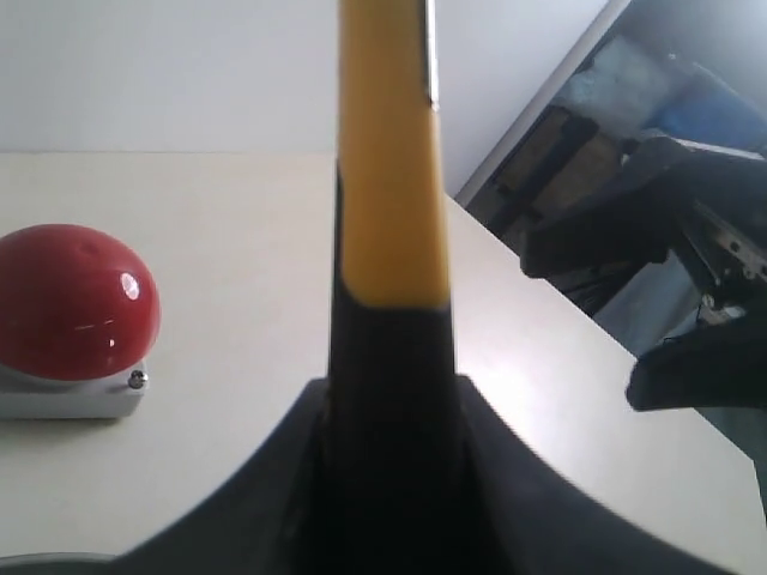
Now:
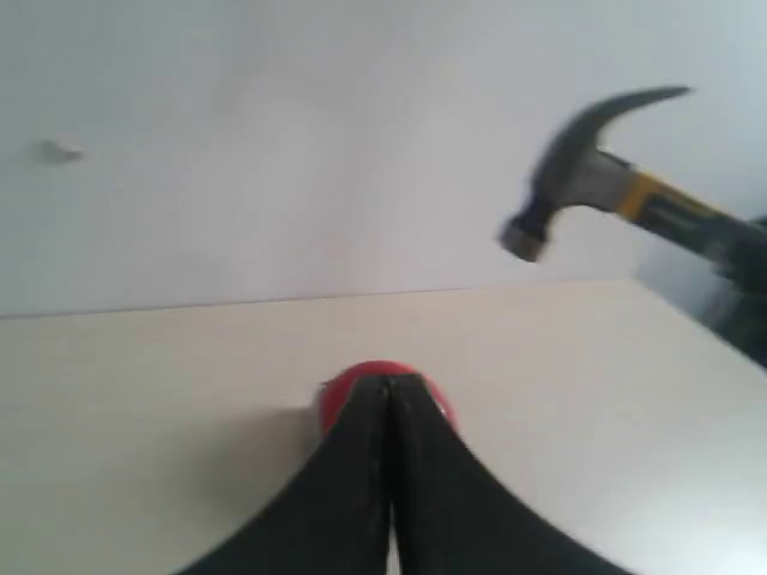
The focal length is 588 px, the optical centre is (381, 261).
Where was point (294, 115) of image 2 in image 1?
out of view
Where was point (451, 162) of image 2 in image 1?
out of view
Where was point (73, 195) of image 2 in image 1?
out of view
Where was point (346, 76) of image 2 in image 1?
out of view
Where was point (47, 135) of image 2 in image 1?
out of view
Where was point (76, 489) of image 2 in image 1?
out of view
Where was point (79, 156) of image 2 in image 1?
out of view
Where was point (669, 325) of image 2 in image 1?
hidden
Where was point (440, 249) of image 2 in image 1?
[163, 107]
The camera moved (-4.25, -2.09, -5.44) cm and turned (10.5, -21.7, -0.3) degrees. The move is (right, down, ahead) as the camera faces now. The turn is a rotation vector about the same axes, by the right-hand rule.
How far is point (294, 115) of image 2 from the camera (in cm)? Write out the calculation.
Match in image 1: out of view, so can't triangulate
Depth by eye ~ 40.3 cm
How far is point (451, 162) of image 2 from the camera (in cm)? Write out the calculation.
Match in image 1: out of view, so can't triangulate
Depth by eye ~ 53.7 cm
